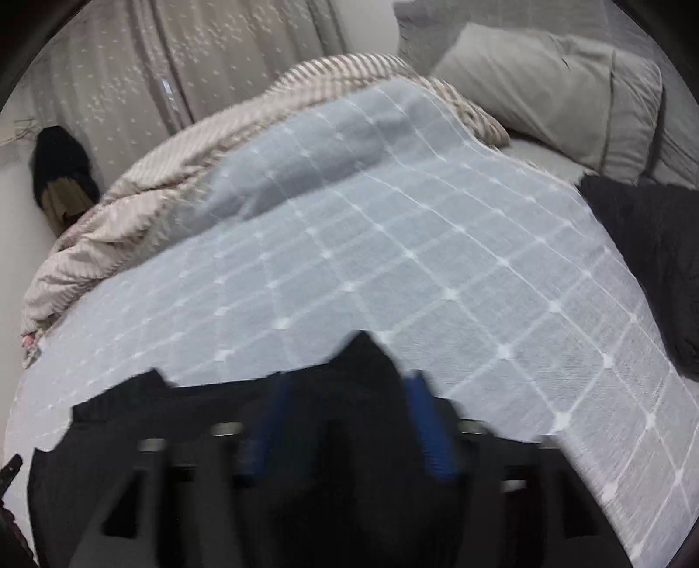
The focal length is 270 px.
How much is the distance from the spot at (188, 262) to the pale blue bedspread at pixel (437, 262)? Tell me briefly. It may not be in the frame, in which case answer "n/a".
39.2 cm
